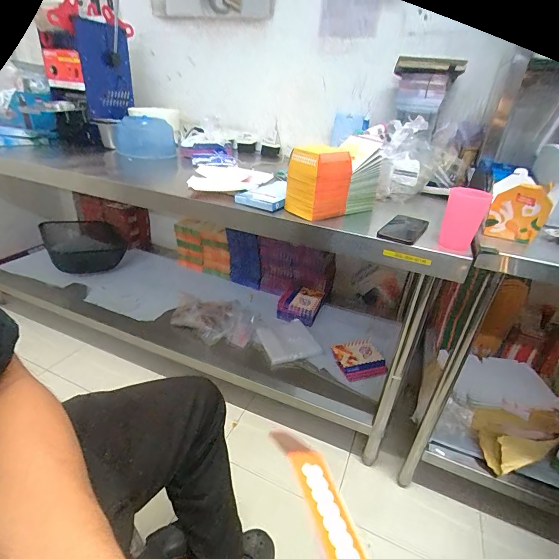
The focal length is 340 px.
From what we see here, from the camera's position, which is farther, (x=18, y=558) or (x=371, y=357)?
(x=371, y=357)

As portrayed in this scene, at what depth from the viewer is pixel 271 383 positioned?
1166 millimetres

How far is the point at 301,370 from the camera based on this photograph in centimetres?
122.5

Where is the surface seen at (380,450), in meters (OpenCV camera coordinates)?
(0.347, 0.586, 1.149)

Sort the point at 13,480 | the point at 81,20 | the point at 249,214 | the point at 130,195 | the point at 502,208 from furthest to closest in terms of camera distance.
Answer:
the point at 81,20 > the point at 130,195 > the point at 249,214 > the point at 502,208 > the point at 13,480

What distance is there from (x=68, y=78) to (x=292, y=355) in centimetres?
138.6

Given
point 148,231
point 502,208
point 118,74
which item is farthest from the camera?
point 148,231

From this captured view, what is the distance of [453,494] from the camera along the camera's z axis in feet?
3.408

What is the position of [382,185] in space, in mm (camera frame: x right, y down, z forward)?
(303, -276, 990)

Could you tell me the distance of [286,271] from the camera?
1566 mm

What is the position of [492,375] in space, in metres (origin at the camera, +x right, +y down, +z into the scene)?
(0.687, 0.311, 1.086)

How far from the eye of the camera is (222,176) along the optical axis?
113.0 cm

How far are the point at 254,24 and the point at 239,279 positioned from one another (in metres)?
1.092

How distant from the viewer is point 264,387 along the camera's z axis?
1.146m

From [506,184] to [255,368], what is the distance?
0.936 metres

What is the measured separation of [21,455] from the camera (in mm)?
264

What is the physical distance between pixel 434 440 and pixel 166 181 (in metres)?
1.268

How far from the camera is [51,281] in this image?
1.582m

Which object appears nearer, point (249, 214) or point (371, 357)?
point (249, 214)

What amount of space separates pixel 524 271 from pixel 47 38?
1733 mm

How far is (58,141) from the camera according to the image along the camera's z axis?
1.423 m

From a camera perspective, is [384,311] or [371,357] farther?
[384,311]

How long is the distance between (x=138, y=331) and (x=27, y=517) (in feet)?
3.874
